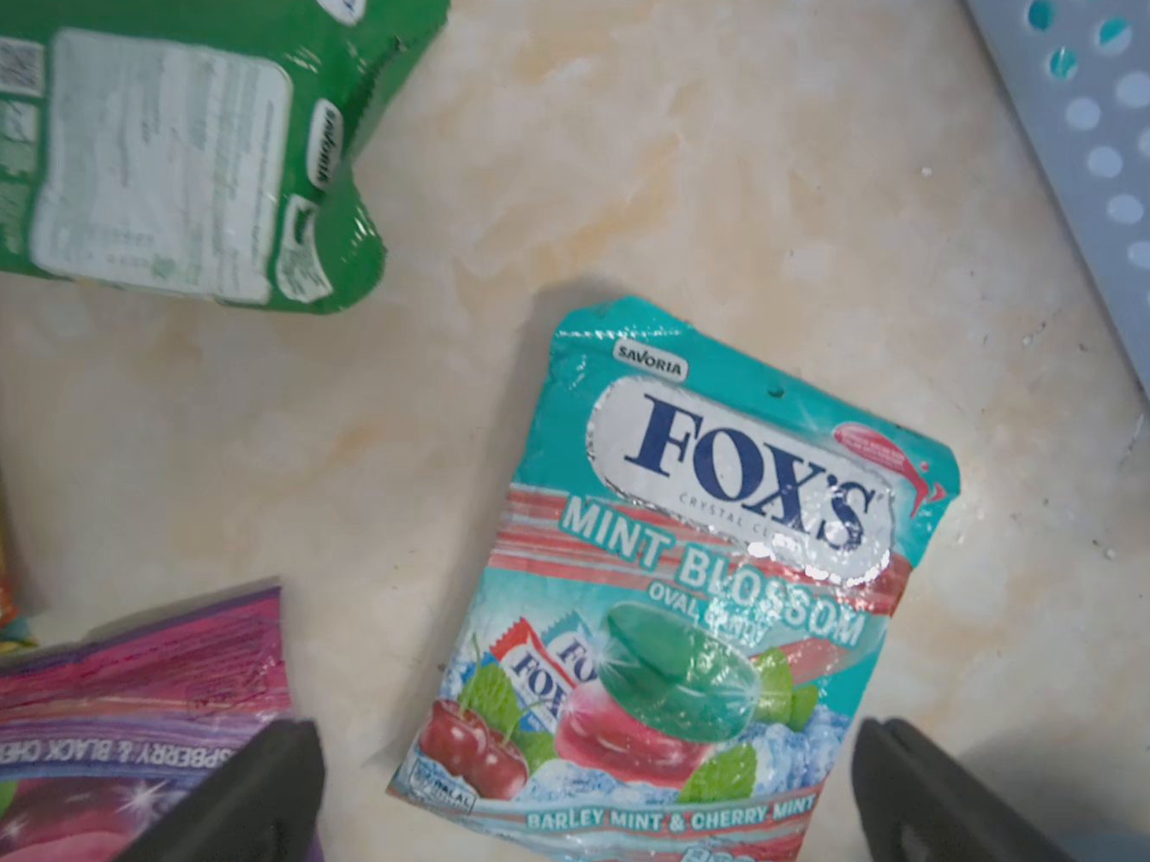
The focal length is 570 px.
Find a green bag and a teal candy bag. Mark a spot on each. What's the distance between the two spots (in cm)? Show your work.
Green bag: at (74, 70), depth ≈ 14.3 cm
Teal candy bag: at (724, 513), depth ≈ 17.0 cm
Gap in the image plane ≈ 20.1 cm
Depth gap = 17.0 − 14.3 = 2.7 cm
Distance = √(gap in the image plane² + depth gap²) = √(20.1² + 2.7²) = 20.3 cm
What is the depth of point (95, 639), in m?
0.18
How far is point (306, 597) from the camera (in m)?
0.18
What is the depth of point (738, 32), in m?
0.17
